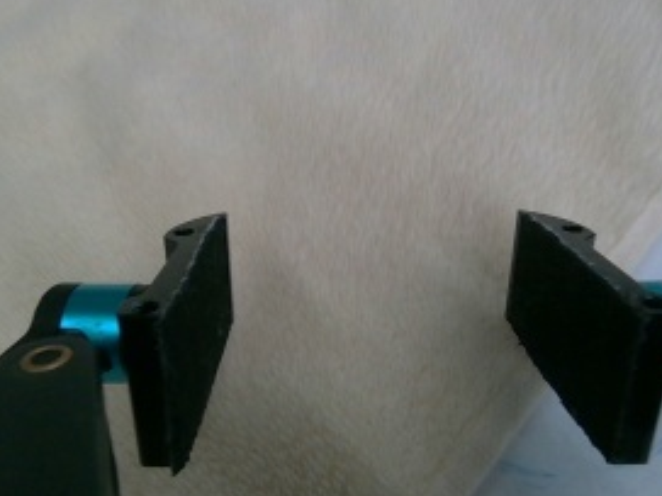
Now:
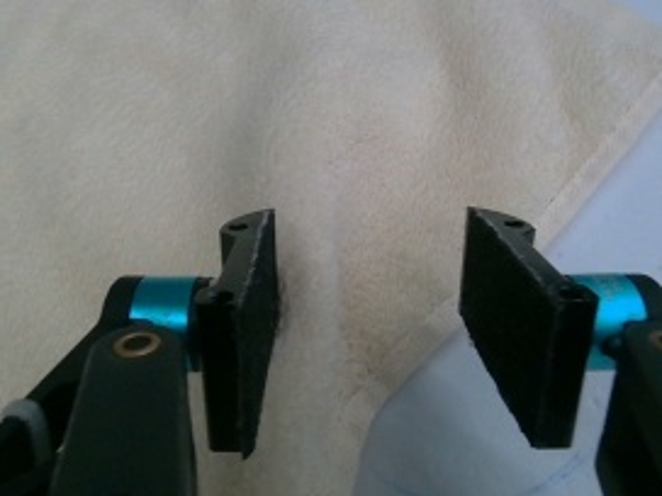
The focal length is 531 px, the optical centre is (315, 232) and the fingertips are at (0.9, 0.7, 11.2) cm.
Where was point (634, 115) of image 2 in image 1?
out of view
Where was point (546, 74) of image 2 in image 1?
[658, 19]
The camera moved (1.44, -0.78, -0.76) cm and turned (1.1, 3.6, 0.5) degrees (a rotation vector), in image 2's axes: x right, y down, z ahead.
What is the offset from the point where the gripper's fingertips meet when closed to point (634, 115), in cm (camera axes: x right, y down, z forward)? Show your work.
Same point in image 1: out of view, so can't triangulate
Depth: about 14.4 cm
Right of the camera = (x - centre x) * depth / focal length = (634 - 315) * 14.4 / 531 = 8.7 cm
Down from the camera = (y - centre y) * depth / focal length = (115 - 232) * 14.4 / 531 = -3.2 cm
From the fingertips = (right, down, depth) - fingertips = (8.7, -3.2, 14.4) - (0.9, 0.7, 11.2) = (7.8, -3.9, 3.2) cm
Between the fingers? no
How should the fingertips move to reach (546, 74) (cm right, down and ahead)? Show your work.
Same point in image 1: (658, 19)
Lens distortion: small
Corrected for the turn = (658, 19) rotated by (-1.1, -3.6, -0.5) degrees = (609, 36)
Shift in x = 609 - 546 = 63 px
Pixels from centre = 609 - 315 = 294 px
Depth = (focal length * move right - pixels from centre * move ahead) / shift = (531 * 1.44 - 294 * (-0.76)) / 63 = (764.64 - (-223.44)) / 63 = 988.08 / 63 = 15.7 cm
Right of the camera = (x - centre x) * depth / focal length = (546 - 315) * 15.7 / 531 = 6.8 cm
Down from the camera = (y - centre y) * depth / focal length = (74 - 232) * 15.7 / 531 = -4.7 cm
From the fingertips = (right, down, depth) - fingertips = (6.8, -4.7, 15.7) - (0.9, 0.7, 11.2) = (5.9, -5.4, 4.5) cm
Between the fingers? no
